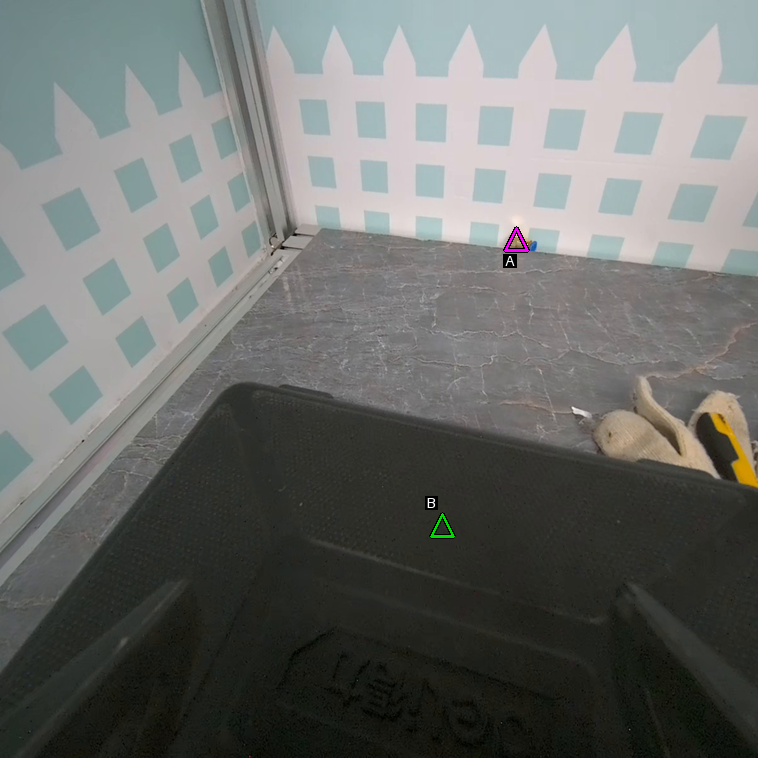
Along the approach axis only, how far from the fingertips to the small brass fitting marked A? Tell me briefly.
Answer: 14.8 inches from the fingertips.
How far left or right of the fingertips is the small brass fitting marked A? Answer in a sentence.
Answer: It comes to 4.7 inches to the right.
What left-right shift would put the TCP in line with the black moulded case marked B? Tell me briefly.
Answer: Looks like 0.6 inches to the right.
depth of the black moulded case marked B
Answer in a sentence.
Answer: The depth is 5.6 inches.
